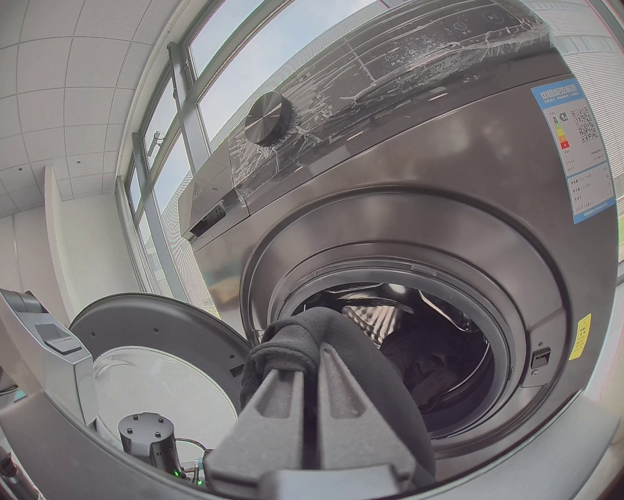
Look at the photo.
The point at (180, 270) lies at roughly 197.1 centimetres from the camera.
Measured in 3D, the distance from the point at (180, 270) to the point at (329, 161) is 238.5 centimetres.
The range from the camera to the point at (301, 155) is 17.4 centimetres.
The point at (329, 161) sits 16.5 centimetres from the camera.
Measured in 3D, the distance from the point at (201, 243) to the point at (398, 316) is 49.9 centimetres.
